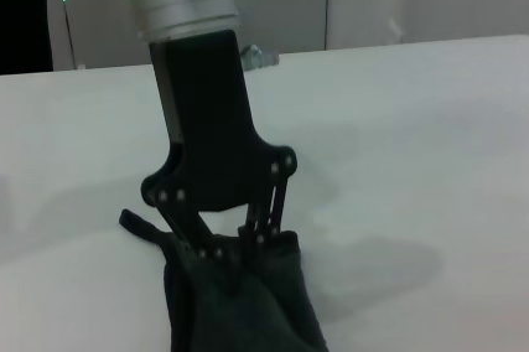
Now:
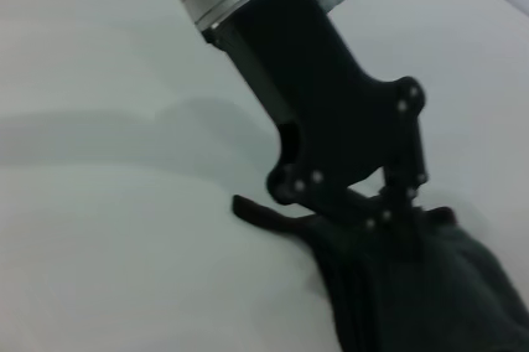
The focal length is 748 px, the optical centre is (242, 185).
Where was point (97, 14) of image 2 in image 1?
hidden
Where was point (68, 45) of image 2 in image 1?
hidden
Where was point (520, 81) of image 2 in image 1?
out of view
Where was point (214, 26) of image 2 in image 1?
moved
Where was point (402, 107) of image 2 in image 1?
moved
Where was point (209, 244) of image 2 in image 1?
out of view
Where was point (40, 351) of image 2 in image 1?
out of view
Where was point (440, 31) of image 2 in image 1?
out of view
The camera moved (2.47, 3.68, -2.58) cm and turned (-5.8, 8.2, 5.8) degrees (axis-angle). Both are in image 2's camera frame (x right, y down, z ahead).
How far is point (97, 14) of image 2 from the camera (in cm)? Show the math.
Same point in image 1: hidden, so can't triangulate
Estimated depth ≈ 63.9 cm
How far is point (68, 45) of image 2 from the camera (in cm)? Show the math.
Same point in image 1: hidden, so can't triangulate
Estimated depth ≈ 59.8 cm
